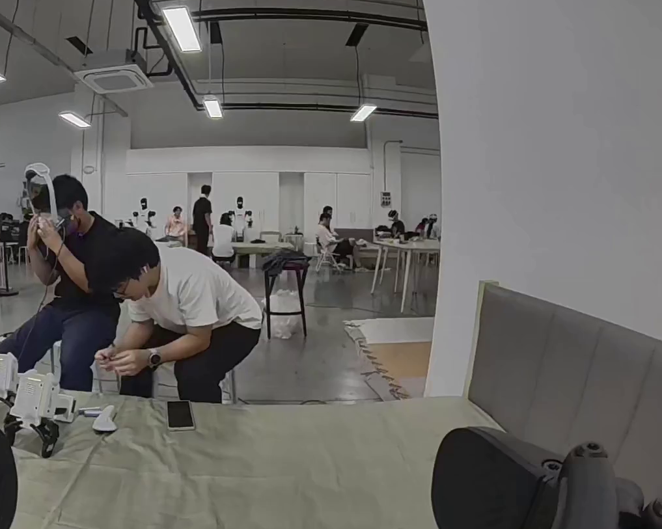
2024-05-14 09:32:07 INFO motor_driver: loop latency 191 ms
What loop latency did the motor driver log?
The motor driver logged a loop latency of 191 ms.
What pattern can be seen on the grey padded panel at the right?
It has vertical seams that divide it into upright sections.
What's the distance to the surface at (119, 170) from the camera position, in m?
7.57 metres.
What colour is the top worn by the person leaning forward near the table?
White
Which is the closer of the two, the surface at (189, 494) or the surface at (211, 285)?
The surface at (189, 494).
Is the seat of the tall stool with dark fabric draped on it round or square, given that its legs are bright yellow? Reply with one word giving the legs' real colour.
Dark
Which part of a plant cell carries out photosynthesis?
The chloroplast
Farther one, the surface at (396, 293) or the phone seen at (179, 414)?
The surface at (396, 293).
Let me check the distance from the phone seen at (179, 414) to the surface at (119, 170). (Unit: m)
8.47 metres.
